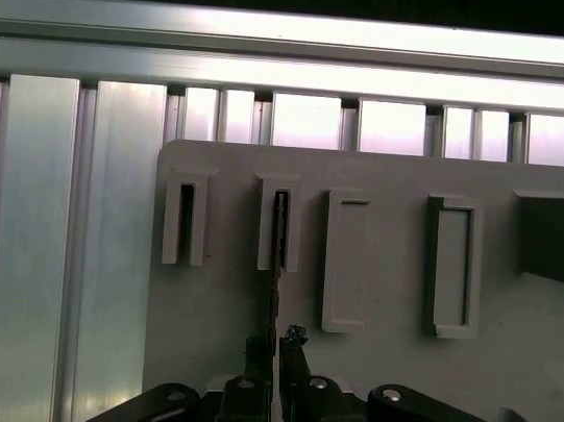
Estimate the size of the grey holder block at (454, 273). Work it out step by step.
True size ≈ 5.8 cm
Endpoints: (452, 338), (457, 197)
Size in pixels = sqrt((457 - 452)^2 + (338 - 197)^2) = 141 px
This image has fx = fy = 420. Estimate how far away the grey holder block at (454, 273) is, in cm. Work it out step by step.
Depth = focal length * true size / size in pixels = 420 * 5.8 / 141 = 17.3 cm
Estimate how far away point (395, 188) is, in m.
0.18
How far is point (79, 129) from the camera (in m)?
0.19
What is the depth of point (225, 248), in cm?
17.9
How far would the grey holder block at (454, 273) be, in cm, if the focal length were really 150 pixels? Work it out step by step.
Depth = focal length * true size / size in pixels = 150 * 5.8 / 141 = 6.2 cm
